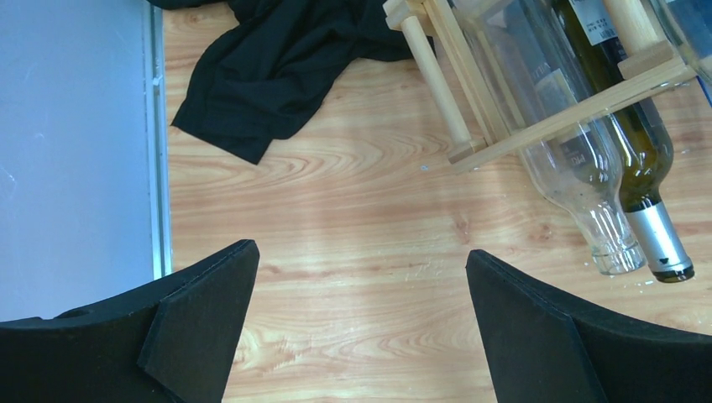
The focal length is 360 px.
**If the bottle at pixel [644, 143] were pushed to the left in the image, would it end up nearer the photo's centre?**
Yes

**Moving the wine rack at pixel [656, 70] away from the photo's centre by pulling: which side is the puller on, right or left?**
Right

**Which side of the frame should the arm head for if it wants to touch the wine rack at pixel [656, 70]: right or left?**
Right

